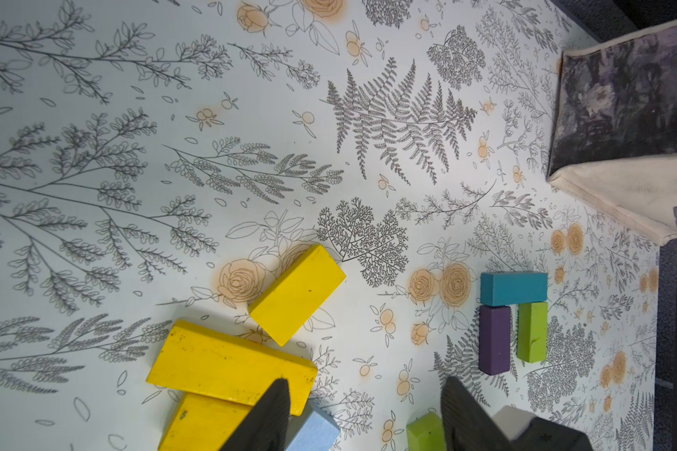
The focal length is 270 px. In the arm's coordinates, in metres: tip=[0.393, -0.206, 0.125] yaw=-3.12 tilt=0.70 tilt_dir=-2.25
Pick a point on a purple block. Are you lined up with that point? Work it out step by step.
Purple block: pixel (494, 316)
Spot straight below the gripper: (294, 326)
Gap right in the image ≈ 0.193 m
Gap up in the image ≈ -0.014 m, after correcting for the viewing angle (in raw pixels, the point is above the landing spot)
Image right, in the arm's axes = (cos(yaw), sin(yaw)) = (cos(-3.12), sin(-3.12)) = (-1.000, -0.022)
Image up, in the arm's axes = (-sin(yaw), cos(yaw)) = (0.022, -1.000)
Move = gap right × image right + gap up × image up = 0.193 × (-1.000, -0.022) + (-0.014) × (0.022, -1.000) = (-0.193, 0.010) m
Goal = tip + move = (0.393, -0.206) + (-0.193, 0.010) = (0.200, -0.196) m
Length of the move = √((-0.193)² + 0.010²) = 0.193 m
Lined up (within 0.02 m)? 0.193 ≥ 0.02, so no
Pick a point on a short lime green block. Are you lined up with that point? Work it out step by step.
Short lime green block: pixel (531, 311)
Spot straight below the gripper: (294, 326)
Gap right in the image ≈ 0.253 m
Gap up in the image ≈ -0.015 m, after correcting for the viewing angle (in raw pixels, the point is above the landing spot)
Image right, in the arm's axes = (cos(yaw), sin(yaw)) = (cos(-3.12), sin(-3.12)) = (-1.000, -0.022)
Image up, in the arm's axes = (-sin(yaw), cos(yaw)) = (0.022, -1.000)
Move = gap right × image right + gap up × image up = 0.253 × (-1.000, -0.022) + (-0.015) × (0.022, -1.000) = (-0.253, 0.009) m
Goal = tip + move = (0.393, -0.206) + (-0.253, 0.009) = (0.140, -0.197) m
Length of the move = √((-0.253)² + 0.009²) = 0.253 m
Lined up (within 0.02 m)? 0.253 ≥ 0.02, so no
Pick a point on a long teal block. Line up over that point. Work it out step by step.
Long teal block: pixel (505, 288)
Spot straight below the gripper: (294, 326)
Gap right in the image ≈ 0.208 m
Gap up in the image ≈ 0.011 m
Image right, in the arm's axes = (cos(yaw), sin(yaw)) = (cos(-3.12), sin(-3.12)) = (-1.000, -0.022)
Image up, in the arm's axes = (-sin(yaw), cos(yaw)) = (0.022, -1.000)
Move = gap right × image right + gap up × image up = 0.208 × (-1.000, -0.022) + 0.011 × (0.022, -1.000) = (-0.208, -0.016) m
Goal = tip + move = (0.393, -0.206) + (-0.208, -0.016) = (0.185, -0.222) m
Length of the move = √((-0.208)² + (-0.016)²) = 0.209 m
Lined up to begin with (within 0.02 m)? 0.209 ≥ 0.02, so no
